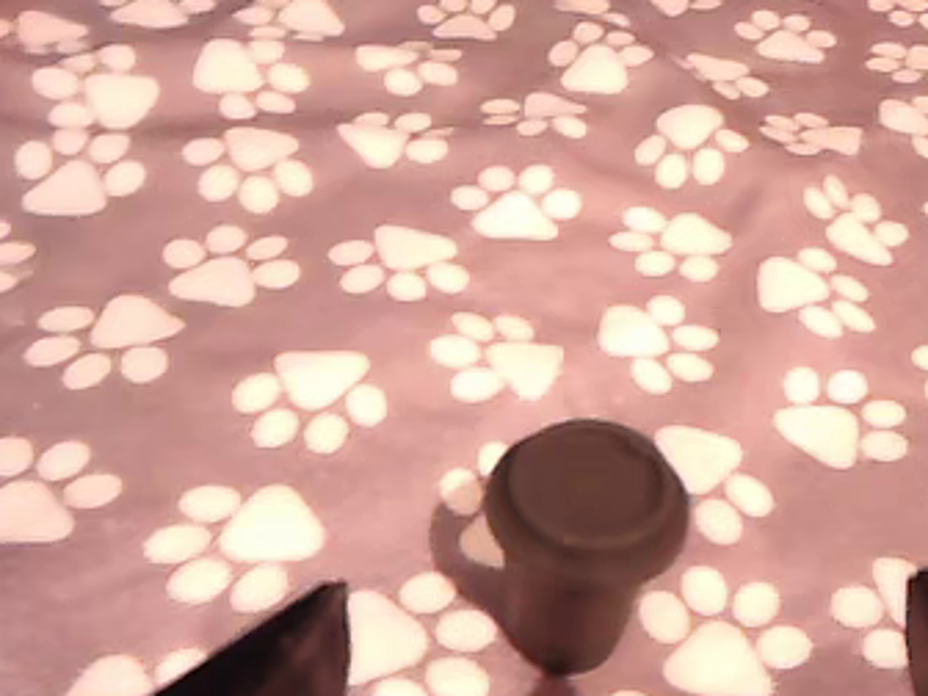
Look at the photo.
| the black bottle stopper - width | 31 mm. |
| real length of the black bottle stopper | 45 mm. |
